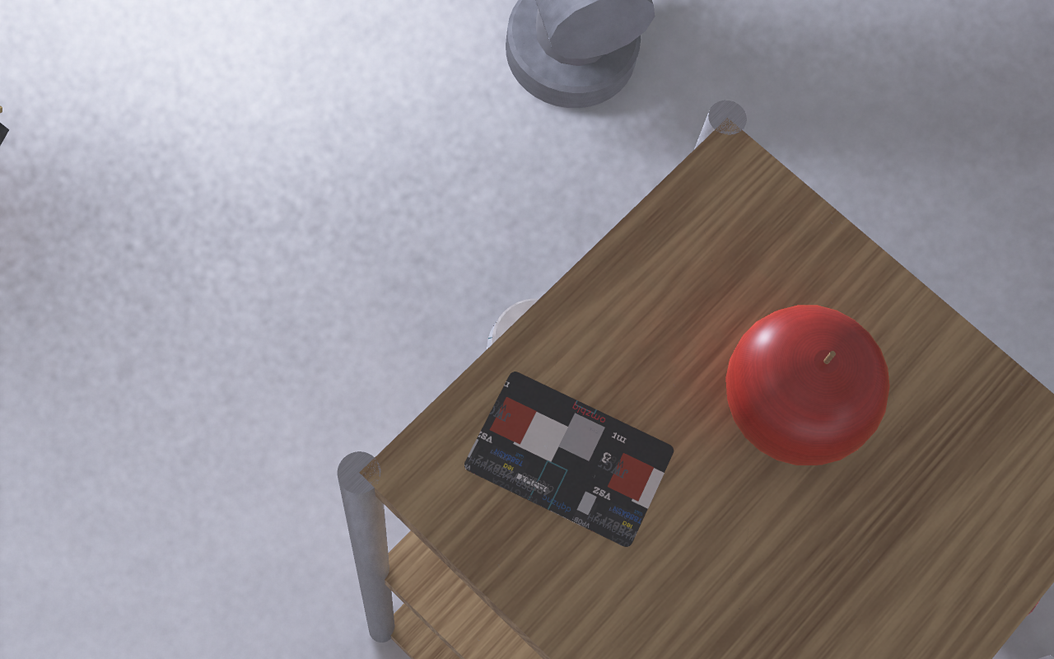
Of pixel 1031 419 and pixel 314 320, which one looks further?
pixel 314 320

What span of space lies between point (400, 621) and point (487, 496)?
46.6 cm

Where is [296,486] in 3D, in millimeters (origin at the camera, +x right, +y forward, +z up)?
(-183, 1152, -125)

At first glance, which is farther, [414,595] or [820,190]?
[820,190]

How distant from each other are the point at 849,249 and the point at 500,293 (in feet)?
1.73

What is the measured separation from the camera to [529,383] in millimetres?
689

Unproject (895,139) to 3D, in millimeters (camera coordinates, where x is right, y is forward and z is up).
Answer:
(331, 1301, 171)

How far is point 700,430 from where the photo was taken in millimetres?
688

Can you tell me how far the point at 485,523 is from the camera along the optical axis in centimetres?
66.5

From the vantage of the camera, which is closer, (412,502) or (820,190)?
(412,502)

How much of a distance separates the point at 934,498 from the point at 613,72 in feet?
2.18

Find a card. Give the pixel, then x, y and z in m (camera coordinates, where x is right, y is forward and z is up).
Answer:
(570,459), at (0.020, 0.678, -0.061)

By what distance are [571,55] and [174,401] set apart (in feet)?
1.42

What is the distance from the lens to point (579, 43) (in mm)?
1195

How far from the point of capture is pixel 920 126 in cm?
130.7

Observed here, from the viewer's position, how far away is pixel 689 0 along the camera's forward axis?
1336 millimetres

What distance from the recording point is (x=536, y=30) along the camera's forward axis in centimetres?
127.0

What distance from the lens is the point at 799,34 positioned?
1332 mm
